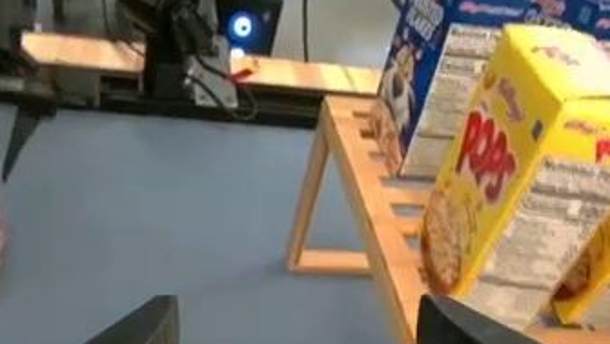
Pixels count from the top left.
In terms of distance to the camera, between the point at (x=90, y=330) and the point at (x=365, y=319) the larger belongs to the point at (x=365, y=319).
As far as I can tell, the point at (x=326, y=28) is 306.5 cm from the camera.
The z-distance from the camera to the point at (x=565, y=133) is 22.0 cm.
Seen from the camera, the point at (x=325, y=341) lies at a depth of 48.0 cm.
Of the two, the point at (x=252, y=121) and the point at (x=485, y=208), the farther is the point at (x=252, y=121).
The actual distance between the point at (x=326, y=28) and the point at (x=485, y=208) is close to 290.0 cm.
